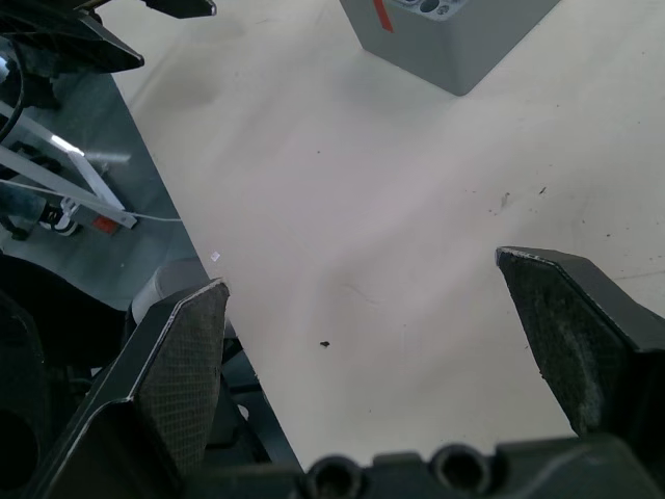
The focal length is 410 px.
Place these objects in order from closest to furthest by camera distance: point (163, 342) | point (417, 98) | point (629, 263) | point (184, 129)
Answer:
1. point (163, 342)
2. point (629, 263)
3. point (417, 98)
4. point (184, 129)

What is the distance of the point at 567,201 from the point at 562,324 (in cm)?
8.9

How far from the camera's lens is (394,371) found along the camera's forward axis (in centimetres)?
14.8

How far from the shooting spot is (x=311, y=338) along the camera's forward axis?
6.56 inches

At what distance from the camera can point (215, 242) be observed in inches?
8.23

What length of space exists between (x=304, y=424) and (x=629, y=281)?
0.403 feet

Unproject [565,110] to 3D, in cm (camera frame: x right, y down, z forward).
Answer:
(9.3, -5.7, 16.2)

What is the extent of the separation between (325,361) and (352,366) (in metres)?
0.012

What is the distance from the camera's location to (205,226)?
21.7 cm

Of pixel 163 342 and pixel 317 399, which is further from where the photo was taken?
pixel 317 399

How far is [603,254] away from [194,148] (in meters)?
0.218

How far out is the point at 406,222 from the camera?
170mm

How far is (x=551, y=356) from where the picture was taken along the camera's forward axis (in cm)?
8.2

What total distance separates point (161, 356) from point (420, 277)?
11.0cm

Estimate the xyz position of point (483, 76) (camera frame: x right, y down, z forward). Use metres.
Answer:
(0.066, -0.078, 0.180)

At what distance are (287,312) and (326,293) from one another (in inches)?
0.77

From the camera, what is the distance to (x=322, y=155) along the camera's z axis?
0.203 metres

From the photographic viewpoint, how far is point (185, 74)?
28.7 centimetres

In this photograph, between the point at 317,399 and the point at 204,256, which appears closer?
the point at 317,399

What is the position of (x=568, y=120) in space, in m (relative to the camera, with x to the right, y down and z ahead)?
(0.093, -0.052, 0.160)

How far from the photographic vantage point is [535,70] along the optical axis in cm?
17.4

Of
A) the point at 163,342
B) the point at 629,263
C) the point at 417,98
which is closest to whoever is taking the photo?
the point at 163,342

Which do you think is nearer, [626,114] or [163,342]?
[163,342]
